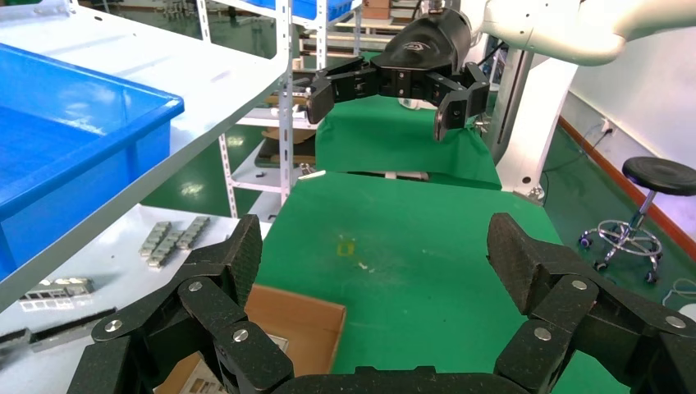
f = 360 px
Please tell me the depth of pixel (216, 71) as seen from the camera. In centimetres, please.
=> 65.1 centimeters.
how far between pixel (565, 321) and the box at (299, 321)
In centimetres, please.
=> 49.2 centimeters.
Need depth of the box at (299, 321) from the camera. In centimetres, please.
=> 53.8 centimeters.
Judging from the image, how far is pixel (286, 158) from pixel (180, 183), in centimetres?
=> 179.8 centimeters.
